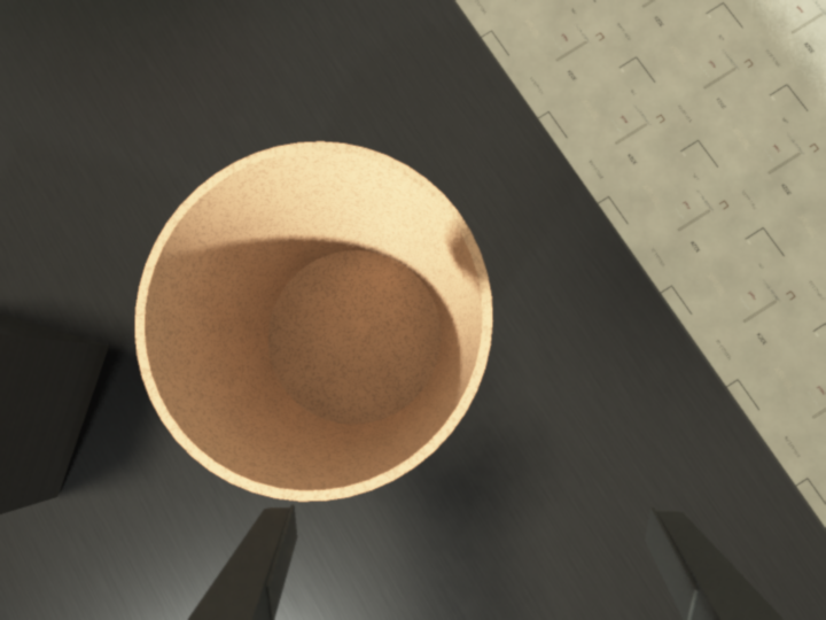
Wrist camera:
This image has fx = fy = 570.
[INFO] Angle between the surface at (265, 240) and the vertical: 9 degrees
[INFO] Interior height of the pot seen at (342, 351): 8.2 cm
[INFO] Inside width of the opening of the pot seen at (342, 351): 10.1 cm
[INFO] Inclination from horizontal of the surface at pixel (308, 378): 0 degrees
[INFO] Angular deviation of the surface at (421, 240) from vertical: 9 degrees
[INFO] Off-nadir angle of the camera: 8 degrees
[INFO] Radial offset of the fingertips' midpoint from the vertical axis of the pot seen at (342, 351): 6.5 cm
